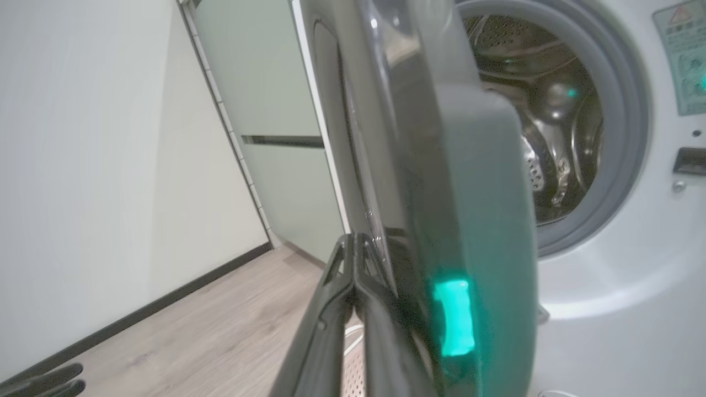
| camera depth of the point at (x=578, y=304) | 0.32 metres. |
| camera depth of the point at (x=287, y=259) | 1.15 metres. |
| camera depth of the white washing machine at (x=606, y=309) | 0.29 metres. |
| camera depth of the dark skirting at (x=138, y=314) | 0.95 metres. |
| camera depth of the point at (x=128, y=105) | 0.79 metres. |
